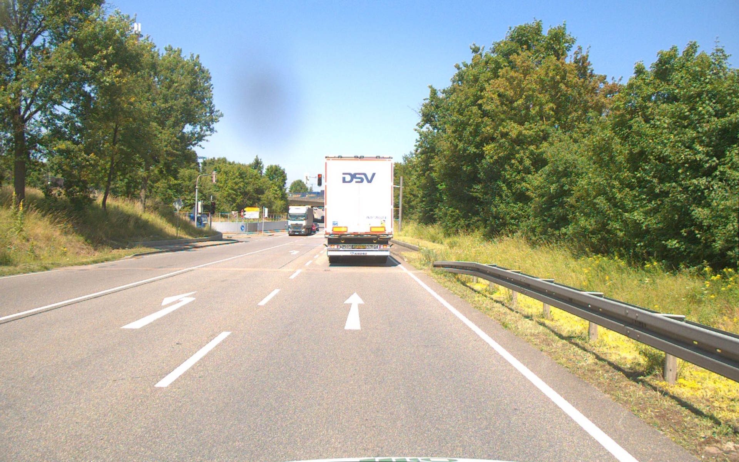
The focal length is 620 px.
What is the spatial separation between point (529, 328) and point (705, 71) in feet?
24.4

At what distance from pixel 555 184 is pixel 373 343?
556 inches

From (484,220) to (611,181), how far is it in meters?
18.5

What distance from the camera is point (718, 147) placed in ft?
39.9

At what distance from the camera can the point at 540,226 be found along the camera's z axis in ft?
75.1

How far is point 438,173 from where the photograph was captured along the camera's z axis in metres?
43.3

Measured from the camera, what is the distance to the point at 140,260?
25686 millimetres

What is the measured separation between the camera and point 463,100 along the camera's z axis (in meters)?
39.5

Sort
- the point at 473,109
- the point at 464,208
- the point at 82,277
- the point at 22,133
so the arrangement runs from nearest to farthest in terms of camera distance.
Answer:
the point at 82,277, the point at 22,133, the point at 473,109, the point at 464,208

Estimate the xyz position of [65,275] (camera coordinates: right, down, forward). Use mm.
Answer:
(-9033, 1351, 18092)

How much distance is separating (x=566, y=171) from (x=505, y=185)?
7.61m

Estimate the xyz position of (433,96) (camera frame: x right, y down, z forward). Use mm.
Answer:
(4723, -10160, 50857)

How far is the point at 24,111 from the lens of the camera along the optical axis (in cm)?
3103

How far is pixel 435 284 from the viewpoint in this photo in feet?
53.2

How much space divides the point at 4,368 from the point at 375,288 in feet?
31.0

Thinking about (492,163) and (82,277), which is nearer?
(82,277)

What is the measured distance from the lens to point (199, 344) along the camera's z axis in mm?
7877

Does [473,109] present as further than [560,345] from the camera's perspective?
Yes

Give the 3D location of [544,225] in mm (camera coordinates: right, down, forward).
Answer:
(6289, -72, 23180)

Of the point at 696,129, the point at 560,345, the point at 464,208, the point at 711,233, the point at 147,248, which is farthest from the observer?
the point at 464,208

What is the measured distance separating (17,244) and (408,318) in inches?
820

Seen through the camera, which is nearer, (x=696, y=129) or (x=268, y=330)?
(x=268, y=330)

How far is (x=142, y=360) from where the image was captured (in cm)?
680
